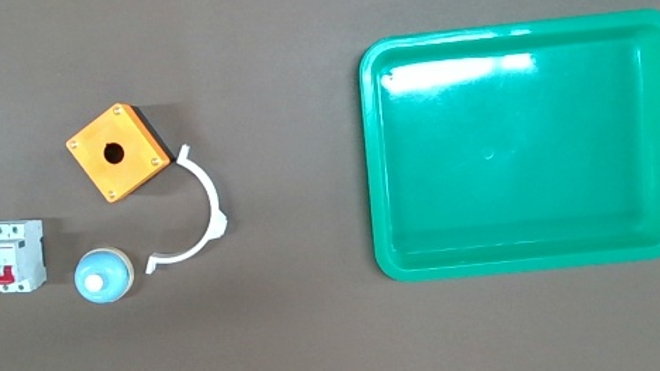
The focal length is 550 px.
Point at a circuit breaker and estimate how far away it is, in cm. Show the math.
Position in the image: (13, 256)
Edge pixels: (12, 220), (15, 290)
Size in the image = √((15 - 12)² + (290 - 220)²) = 70 px
True size ≈ 7.7 cm
Distance = focal length × true size / size in the image = 550 × 7.7 / 70 = 60.5 cm
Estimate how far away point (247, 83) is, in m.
0.606
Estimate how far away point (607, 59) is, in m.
0.587
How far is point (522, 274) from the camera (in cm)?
62.1
